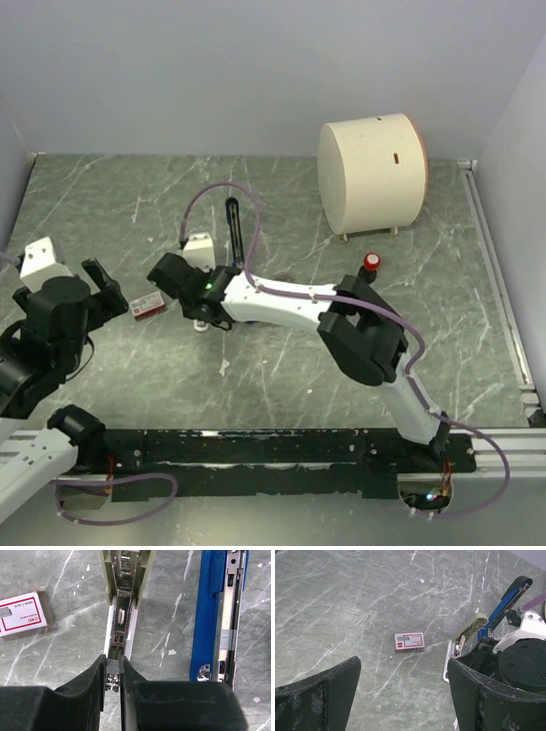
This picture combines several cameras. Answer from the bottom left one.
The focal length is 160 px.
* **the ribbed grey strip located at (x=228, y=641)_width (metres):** 0.015
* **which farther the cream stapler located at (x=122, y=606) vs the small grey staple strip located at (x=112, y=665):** small grey staple strip
